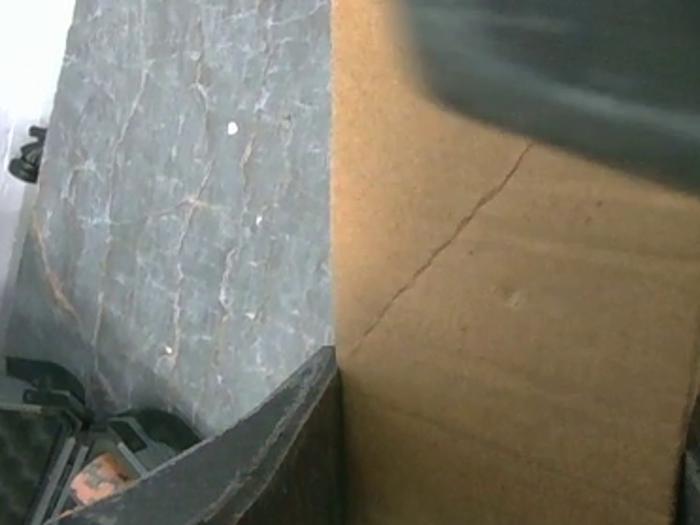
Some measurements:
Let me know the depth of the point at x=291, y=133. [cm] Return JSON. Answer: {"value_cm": 46.6}
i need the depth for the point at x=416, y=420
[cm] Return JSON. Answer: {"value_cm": 12.1}
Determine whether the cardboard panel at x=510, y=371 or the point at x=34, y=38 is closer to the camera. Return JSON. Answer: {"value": "cardboard panel at x=510, y=371"}
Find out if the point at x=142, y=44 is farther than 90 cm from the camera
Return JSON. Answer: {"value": false}
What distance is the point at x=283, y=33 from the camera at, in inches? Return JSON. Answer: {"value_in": 18.0}
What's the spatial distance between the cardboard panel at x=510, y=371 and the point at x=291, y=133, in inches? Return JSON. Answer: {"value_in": 14.6}
